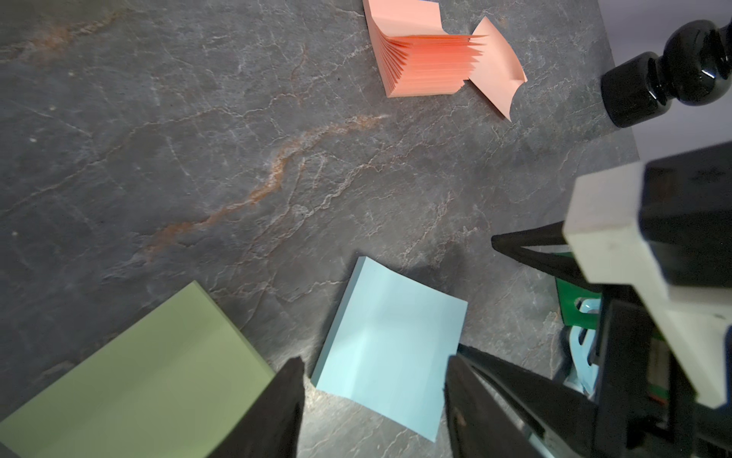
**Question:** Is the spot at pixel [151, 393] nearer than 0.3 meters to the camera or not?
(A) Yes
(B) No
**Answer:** A

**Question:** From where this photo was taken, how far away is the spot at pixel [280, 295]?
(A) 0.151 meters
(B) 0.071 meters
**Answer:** A

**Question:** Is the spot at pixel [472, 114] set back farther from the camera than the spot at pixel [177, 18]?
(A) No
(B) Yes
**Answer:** B

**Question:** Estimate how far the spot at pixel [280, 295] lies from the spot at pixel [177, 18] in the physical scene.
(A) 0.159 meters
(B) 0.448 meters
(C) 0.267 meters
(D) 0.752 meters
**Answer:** A

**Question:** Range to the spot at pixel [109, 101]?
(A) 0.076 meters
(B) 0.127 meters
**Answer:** B

